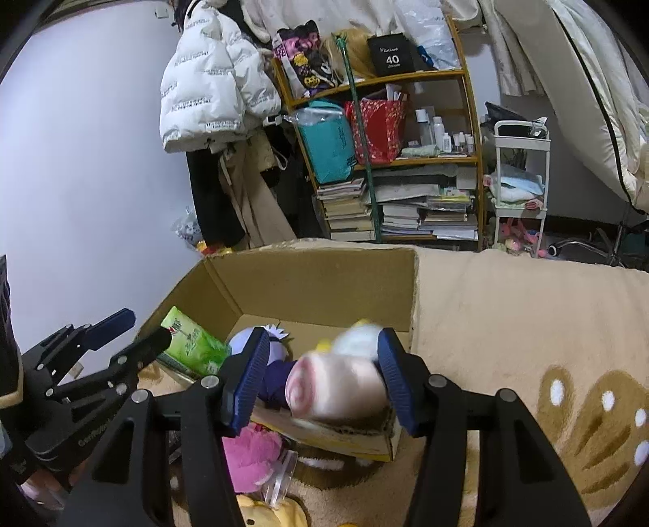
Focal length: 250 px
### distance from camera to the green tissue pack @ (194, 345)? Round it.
~0.20 m

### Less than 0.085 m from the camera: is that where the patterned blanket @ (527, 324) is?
Nope

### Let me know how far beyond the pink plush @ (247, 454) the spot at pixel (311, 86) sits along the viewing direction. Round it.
~0.62 m

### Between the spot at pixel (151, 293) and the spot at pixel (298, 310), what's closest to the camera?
The spot at pixel (298, 310)

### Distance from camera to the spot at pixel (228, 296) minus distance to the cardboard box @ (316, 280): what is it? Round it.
~0.07 m

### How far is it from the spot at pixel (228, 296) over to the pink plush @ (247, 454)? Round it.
~0.21 m

